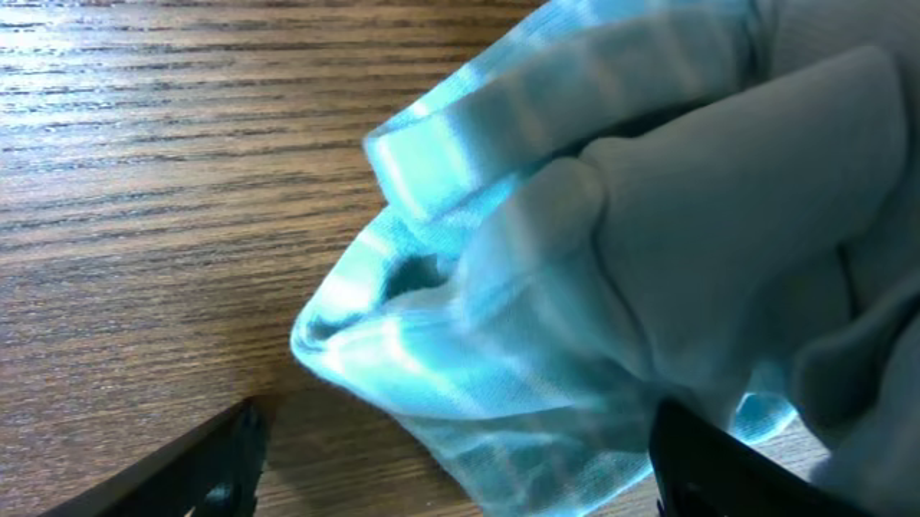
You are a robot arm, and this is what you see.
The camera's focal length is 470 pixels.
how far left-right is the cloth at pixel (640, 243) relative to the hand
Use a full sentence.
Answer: Centering the tool tip on the cloth at pixel (640, 243) calls for a sideways translation of 29 millimetres right.
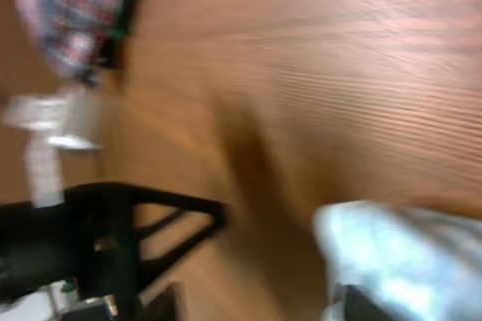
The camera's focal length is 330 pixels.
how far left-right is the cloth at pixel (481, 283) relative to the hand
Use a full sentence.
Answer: Centering the tool tip on the cloth at pixel (481, 283) calls for a sideways translation of 79 millimetres right.
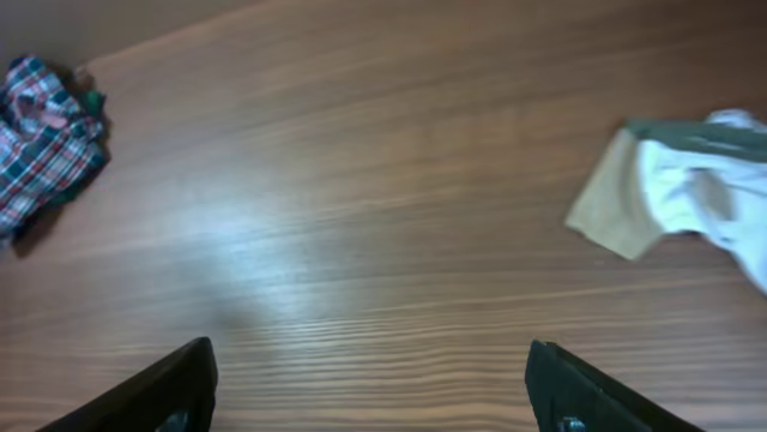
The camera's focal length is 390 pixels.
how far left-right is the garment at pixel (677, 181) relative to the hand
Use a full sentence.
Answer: Centering the tool tip on the garment at pixel (677, 181) calls for a sideways translation of 290 millimetres right.
